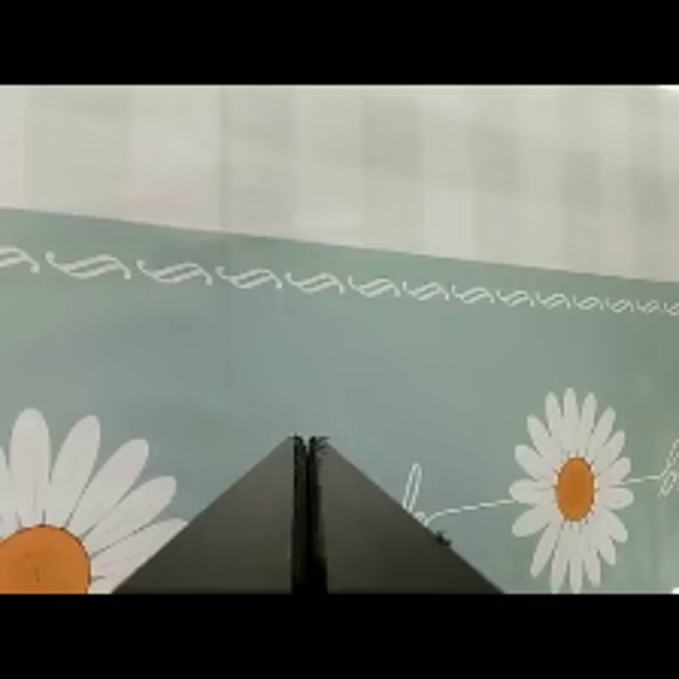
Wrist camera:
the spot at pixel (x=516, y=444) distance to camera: 41.0 cm.
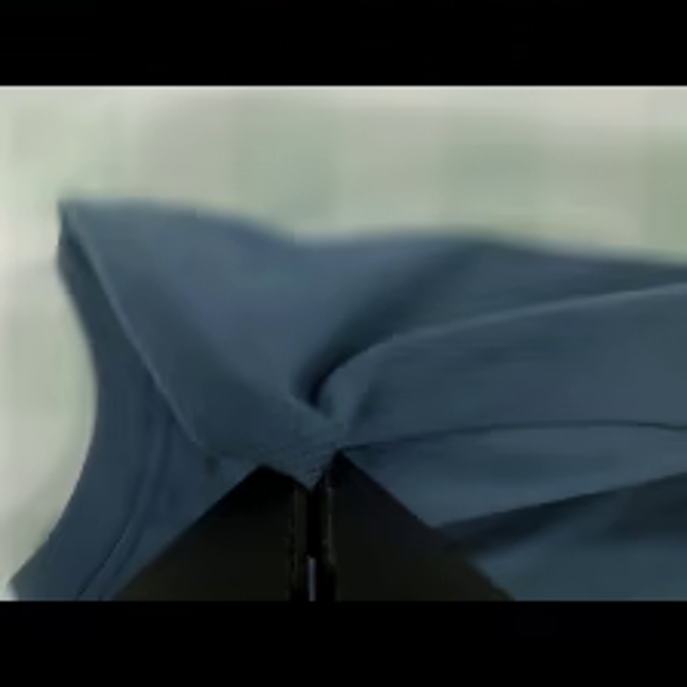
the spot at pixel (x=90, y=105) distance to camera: 25.5 cm.
